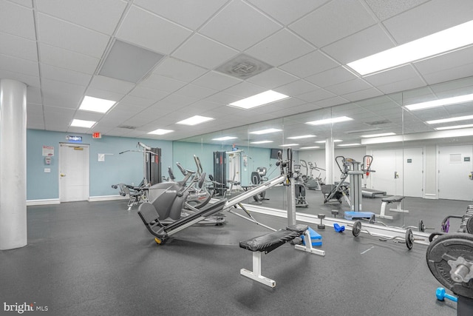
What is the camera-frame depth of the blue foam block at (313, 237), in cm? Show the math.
Edge pixels: (301, 236), (322, 237)
Physical span parallel to the image plane ≈ 33.4 cm
Apparent span = √((322 - 301)² + (237 - 236)²) = 21 px
Focal length ≈ 210 px
Depth = focal length · physical span / apparent span = 210 · 33.4 / 21 = 334.0 cm
